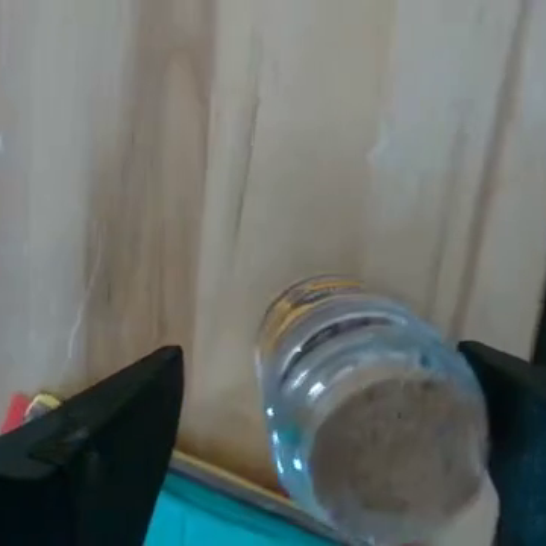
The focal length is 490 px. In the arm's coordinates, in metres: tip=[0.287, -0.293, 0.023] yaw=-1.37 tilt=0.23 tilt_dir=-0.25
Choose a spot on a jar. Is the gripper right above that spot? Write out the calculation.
Jar: pixel (379, 410)
Where the gripper would land: (314, 362)
Gap right in the image ≈ 0.006 m
Gap up in the image ≈ 0.001 m
Image right, in the arm's axes = (cos(yaw), sin(yaw)) = (cos(-1.37), sin(-1.37)) = (0.199, -0.980)
Image up, in the arm's axes = (-sin(yaw), cos(yaw)) = (0.980, 0.199)
Move = gap right × image right + gap up × image up = 0.006 × (0.199, -0.980) + 0.001 × (0.980, 0.199) = (0.002, -0.006) m
Target = tip + move = (0.287, -0.293) + (0.002, -0.006) = (0.289, -0.299) m
Length of the move = √(0.002² + (-0.006)²) = 0.006 m
Lined up (within 0.02 m)? 0.006 < 0.02, so yes
